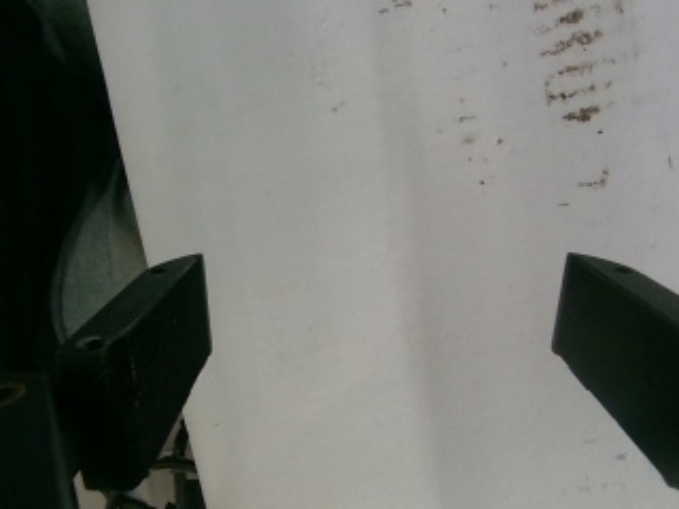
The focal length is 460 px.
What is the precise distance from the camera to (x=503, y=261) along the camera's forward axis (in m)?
0.235

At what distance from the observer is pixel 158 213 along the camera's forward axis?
9.98 inches

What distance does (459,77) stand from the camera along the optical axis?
0.740 ft

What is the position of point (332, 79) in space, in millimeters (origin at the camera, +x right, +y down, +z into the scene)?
(-4, -88, 233)

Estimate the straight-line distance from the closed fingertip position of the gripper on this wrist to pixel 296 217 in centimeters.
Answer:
13.9

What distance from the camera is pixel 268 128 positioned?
240 mm

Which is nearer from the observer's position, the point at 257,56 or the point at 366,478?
the point at 257,56

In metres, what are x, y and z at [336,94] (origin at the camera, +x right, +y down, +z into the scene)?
(-0.002, -0.081, 0.233)

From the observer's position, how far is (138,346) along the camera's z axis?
0.071 metres

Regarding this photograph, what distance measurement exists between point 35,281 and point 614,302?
1.181 feet

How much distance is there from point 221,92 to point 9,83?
6.80 inches

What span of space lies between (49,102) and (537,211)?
0.326 meters

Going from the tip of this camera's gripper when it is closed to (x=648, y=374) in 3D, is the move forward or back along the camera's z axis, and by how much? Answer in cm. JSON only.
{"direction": "back", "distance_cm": 3.6}

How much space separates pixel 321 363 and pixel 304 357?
10 millimetres

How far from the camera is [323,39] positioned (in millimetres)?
231

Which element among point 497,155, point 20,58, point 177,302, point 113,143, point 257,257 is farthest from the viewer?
point 113,143

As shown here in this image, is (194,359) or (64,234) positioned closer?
(194,359)

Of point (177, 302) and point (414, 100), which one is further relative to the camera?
point (414, 100)

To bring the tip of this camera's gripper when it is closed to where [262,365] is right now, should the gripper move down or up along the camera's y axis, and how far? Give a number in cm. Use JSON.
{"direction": "down", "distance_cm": 5.4}

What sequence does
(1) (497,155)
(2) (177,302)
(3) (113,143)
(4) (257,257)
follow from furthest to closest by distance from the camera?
(3) (113,143) → (4) (257,257) → (1) (497,155) → (2) (177,302)

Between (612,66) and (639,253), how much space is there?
0.298 ft

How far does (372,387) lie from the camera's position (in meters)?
0.253

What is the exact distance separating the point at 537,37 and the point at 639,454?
0.721 feet

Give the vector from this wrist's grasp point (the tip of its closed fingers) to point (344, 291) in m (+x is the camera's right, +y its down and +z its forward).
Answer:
(-0.006, 0.011, 0.135)

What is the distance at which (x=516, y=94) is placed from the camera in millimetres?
223

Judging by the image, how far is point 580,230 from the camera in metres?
0.229

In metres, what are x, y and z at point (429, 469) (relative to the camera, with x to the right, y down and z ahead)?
(0.050, 0.120, 0.255)
